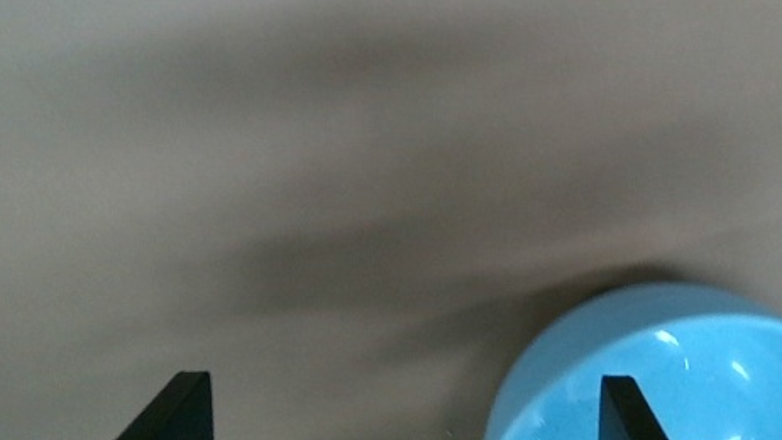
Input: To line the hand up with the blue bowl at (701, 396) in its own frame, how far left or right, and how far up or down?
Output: right: 10.9 centimeters and down: 4.7 centimeters
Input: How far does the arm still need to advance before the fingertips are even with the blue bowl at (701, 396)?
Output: 9.0 centimeters
